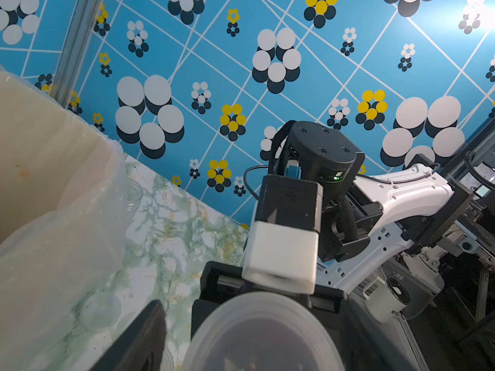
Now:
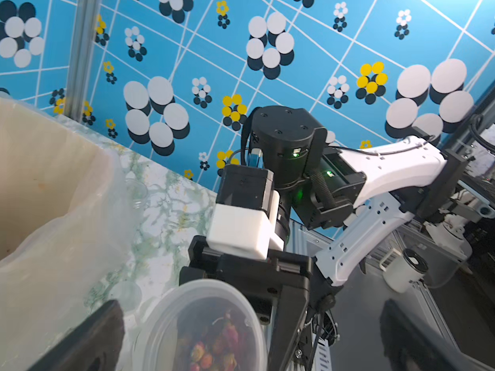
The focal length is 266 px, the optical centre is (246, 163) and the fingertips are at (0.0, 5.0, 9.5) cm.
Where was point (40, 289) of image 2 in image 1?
[25, 296]
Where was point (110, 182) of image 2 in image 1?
[113, 177]
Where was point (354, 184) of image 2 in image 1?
[372, 216]
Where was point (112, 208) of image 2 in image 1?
[113, 207]
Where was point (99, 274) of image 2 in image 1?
[91, 282]
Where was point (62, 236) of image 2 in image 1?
[58, 233]
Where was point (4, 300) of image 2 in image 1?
out of view
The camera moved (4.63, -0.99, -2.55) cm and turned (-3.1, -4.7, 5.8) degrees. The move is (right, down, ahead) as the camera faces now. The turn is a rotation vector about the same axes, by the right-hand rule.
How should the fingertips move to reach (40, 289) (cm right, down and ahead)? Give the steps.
In image 1: (25, 296)
Lens distortion: small
Corrected for the turn = (25, 296) rotated by (3.1, 4.7, -5.8) degrees = (77, 290)
Parallax in x = 77 − 40 = 37 px
Pixels from centre = 77 − 246 = -169 px
Depth = (focal length × move right − pixels from centre × move ahead) / parallax = (266 × 4.63 − (-169) × (-2.55)) / 37 = (1231.58 − 430.95) / 37 = 800.63 / 37 = 21.6 cm
Right of the camera ≈ -16.9 cm
Down from the camera ≈ 9.7 cm
From the fingertips = (right, down, depth) − fingertips = (-16.9, 9.7, 21.6) − (0.0, 5.0, 9.5) = (-16.9, 4.7, 12.1) cm
Is that point where the fingertips would close? no
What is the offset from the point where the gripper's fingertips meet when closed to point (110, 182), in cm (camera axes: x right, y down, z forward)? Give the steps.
In image 1: (113, 177)
Lens distortion: small
Corrected for the turn = (113, 177) rotated by (3.1, 4.7, -5.8) degrees = (141, 174)
Parallax in x = 141 − 110 = 31 px
Pixels from centre = 141 − 246 = -105 px
Depth = (focal length × move right − pixels from centre × move ahead) / parallax = (266 × 4.63 − (-105) × (-2.55)) / 31 = (1231.58 − 267.75) / 31 = 963.83 / 31 = 31.1 cm
Right of the camera ≈ -16.1 cm
Down from the camera ≈ 2.1 cm
From the fingertips = (right, down, depth) − fingertips = (-16.1, 2.1, 31.1) − (0.0, 5.0, 9.5) = (-16.1, -2.9, 21.6) cm
Is that point where the fingertips would close? no
